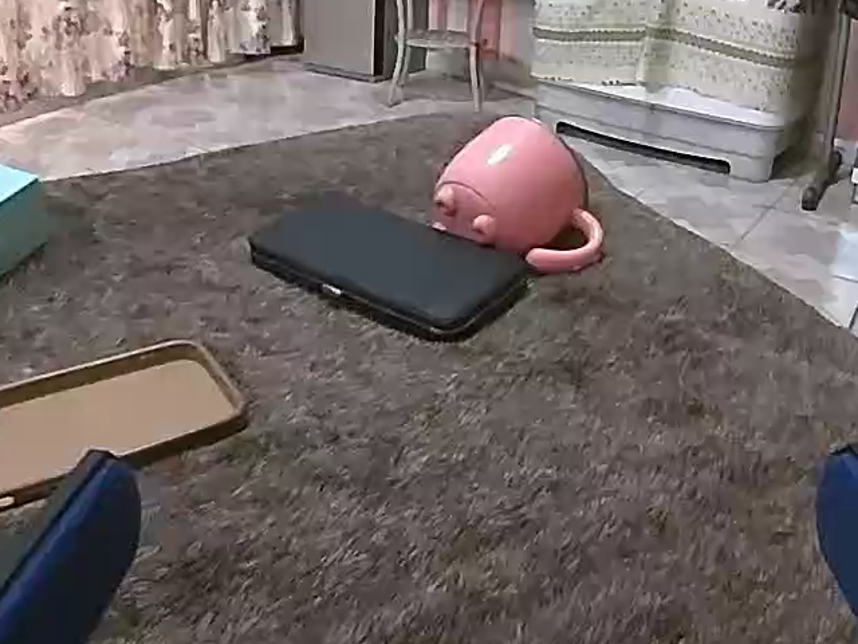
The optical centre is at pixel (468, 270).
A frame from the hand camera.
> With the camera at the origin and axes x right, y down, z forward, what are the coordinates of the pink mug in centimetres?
(2.5, -1.6, 47.4)
